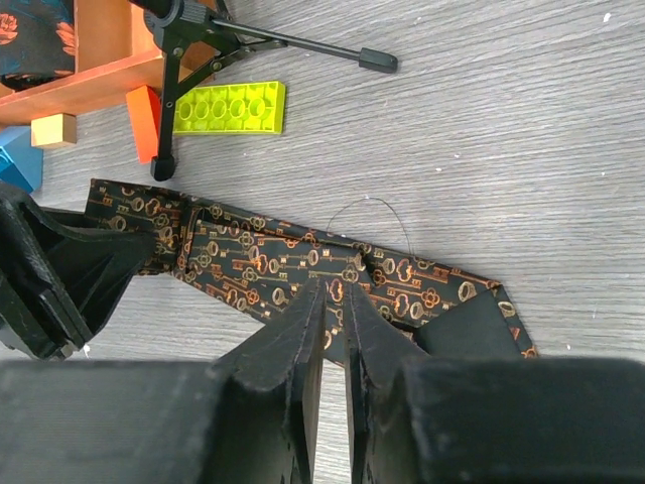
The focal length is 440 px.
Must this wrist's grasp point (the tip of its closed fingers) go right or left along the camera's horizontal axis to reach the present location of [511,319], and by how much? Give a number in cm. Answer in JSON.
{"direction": "right", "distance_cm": 9.3}

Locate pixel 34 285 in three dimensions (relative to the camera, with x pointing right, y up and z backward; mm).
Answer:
(-139, -21, -214)

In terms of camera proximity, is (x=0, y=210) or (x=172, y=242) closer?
(x=0, y=210)

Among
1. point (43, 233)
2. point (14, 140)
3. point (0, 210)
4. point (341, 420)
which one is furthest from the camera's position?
point (14, 140)

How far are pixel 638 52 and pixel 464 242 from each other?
11.7 centimetres

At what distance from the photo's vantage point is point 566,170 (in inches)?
8.13

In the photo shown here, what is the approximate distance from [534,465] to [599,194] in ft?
0.69

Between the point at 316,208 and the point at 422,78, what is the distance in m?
0.10

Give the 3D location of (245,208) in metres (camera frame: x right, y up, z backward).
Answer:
(-0.053, 0.023, -0.306)

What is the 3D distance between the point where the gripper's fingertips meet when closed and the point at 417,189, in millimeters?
117

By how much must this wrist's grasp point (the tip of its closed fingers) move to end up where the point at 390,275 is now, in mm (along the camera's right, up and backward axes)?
(35, -2, -93)

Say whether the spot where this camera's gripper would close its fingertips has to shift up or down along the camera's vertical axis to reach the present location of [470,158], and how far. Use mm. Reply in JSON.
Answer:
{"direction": "up", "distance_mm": 62}

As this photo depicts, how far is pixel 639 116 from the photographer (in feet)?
0.63

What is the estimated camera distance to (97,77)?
31.0 cm

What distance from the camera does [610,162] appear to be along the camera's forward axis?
0.20m

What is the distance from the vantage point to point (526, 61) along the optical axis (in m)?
0.21

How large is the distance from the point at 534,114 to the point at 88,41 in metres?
0.31

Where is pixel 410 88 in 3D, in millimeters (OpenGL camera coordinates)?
(50, 87, -246)

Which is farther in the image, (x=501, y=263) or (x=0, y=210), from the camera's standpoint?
(x=501, y=263)

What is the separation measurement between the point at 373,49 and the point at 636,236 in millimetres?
172

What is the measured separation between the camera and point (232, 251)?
0.30 m

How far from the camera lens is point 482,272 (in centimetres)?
22.7

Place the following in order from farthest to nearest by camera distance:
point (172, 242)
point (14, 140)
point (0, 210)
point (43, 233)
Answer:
point (14, 140)
point (172, 242)
point (43, 233)
point (0, 210)

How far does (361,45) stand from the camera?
0.26 metres

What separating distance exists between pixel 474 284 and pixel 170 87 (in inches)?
8.73

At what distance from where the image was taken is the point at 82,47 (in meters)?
0.32

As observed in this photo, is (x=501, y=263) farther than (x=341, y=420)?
No
